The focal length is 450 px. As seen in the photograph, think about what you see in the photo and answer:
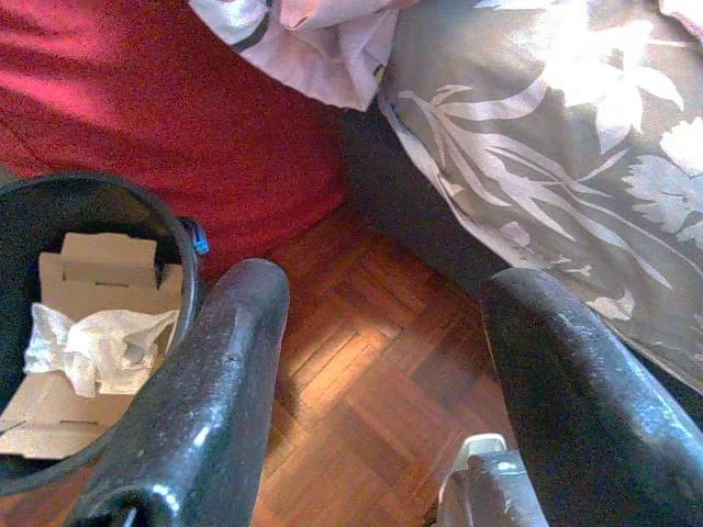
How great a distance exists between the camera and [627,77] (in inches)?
11.65

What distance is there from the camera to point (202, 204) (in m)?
0.556

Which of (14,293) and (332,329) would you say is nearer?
(14,293)

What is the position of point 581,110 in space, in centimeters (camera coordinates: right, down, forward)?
(16.2, -11.1, 31.1)

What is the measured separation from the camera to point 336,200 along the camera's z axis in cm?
70.3

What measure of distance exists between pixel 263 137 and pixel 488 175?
0.280m

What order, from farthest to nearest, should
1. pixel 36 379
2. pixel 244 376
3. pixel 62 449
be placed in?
1. pixel 36 379
2. pixel 62 449
3. pixel 244 376

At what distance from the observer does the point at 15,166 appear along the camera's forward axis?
1.416 feet

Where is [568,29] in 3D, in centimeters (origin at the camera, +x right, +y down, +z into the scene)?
(15.3, -16.9, 31.0)

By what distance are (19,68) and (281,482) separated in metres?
0.520

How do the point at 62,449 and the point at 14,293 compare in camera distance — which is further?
the point at 14,293

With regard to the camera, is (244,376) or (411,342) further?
(411,342)

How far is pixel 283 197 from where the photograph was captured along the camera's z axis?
62.7cm

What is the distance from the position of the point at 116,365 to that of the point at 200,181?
23.0cm

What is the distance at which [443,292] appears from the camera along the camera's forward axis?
672 millimetres

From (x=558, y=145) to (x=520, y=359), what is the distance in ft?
0.989

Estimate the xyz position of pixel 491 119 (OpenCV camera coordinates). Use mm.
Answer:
(113, -121, 361)

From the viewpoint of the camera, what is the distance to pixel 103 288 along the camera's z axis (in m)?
0.507

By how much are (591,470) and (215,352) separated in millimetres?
56

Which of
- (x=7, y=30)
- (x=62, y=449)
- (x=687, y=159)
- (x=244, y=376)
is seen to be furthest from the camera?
(x=62, y=449)

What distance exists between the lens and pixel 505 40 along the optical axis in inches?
12.80

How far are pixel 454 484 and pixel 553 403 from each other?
25.0 cm

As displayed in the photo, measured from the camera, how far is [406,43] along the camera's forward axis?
383mm
